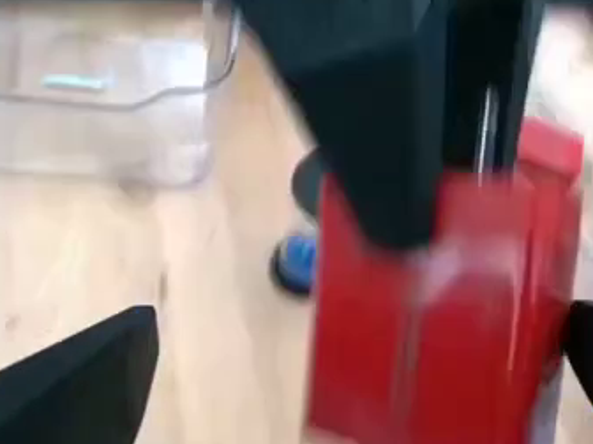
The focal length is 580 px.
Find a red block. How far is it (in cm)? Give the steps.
Position in the image: (440, 318)
Endpoints: (316, 283), (563, 314)
Span in pixels = sqrt((563 - 316)^2 + (314 - 283)^2) = 249 px
Physical span ≈ 4.4 cm
Distance from the camera = focal length * physical span / span in pixels = 580 * 4.4 / 249 = 10.2 cm
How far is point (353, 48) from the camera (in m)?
0.09
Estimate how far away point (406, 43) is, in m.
0.09
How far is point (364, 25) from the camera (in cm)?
8.8
